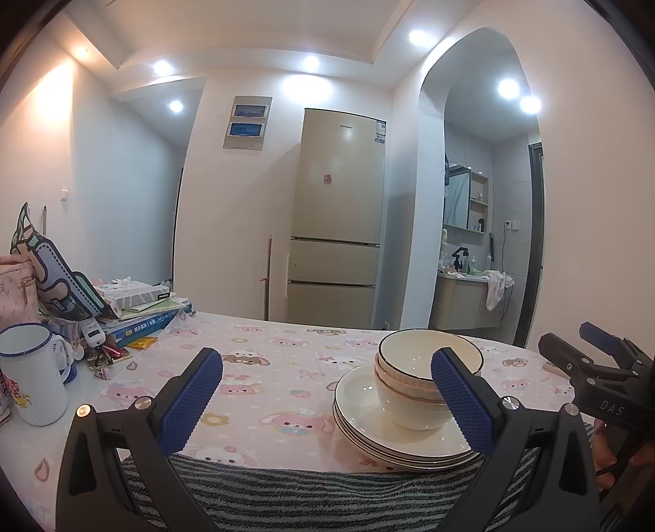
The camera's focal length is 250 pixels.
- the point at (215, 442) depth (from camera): 0.2 m
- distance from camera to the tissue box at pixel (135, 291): 0.5 m
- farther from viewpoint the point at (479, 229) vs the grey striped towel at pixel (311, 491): the point at (479, 229)
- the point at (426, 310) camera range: 1.7 m
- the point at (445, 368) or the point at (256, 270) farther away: the point at (256, 270)
